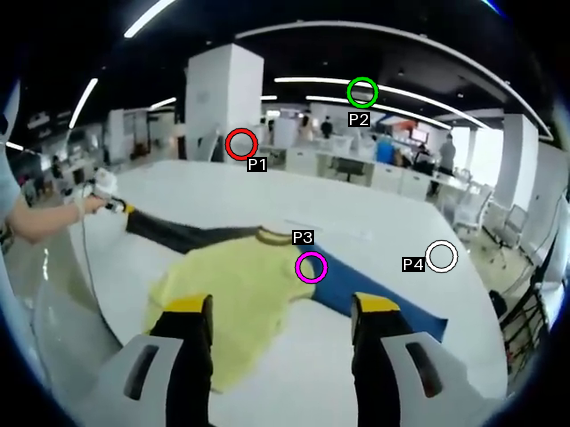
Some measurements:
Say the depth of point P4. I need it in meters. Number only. 0.45
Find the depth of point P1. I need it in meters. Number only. 2.90
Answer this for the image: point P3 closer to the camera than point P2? yes
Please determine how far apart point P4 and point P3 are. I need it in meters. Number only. 0.46
